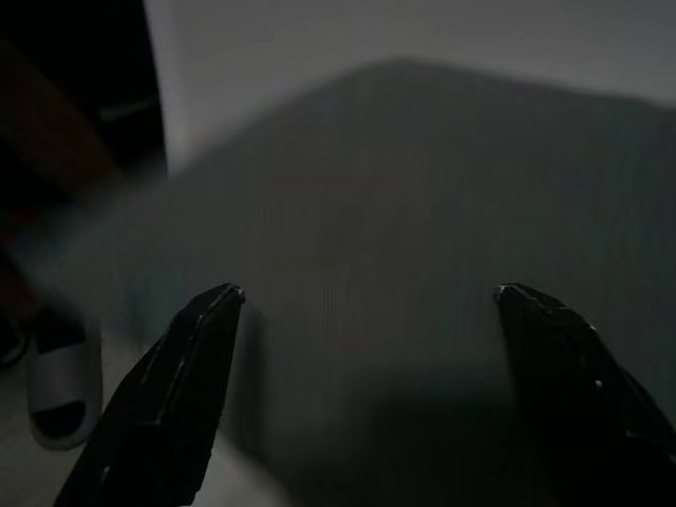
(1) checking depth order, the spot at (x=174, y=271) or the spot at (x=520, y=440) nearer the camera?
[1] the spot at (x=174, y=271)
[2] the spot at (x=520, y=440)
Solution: 2
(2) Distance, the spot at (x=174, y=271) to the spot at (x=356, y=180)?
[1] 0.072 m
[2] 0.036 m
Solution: 1
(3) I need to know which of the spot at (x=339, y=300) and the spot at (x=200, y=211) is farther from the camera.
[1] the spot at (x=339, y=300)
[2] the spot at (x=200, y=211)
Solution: 2
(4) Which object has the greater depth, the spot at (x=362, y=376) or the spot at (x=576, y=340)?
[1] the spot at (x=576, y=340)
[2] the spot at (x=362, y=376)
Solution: 2
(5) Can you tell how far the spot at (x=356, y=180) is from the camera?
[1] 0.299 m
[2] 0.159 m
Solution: 2
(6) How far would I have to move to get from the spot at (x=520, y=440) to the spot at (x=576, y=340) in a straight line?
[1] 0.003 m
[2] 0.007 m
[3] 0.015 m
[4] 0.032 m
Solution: 4
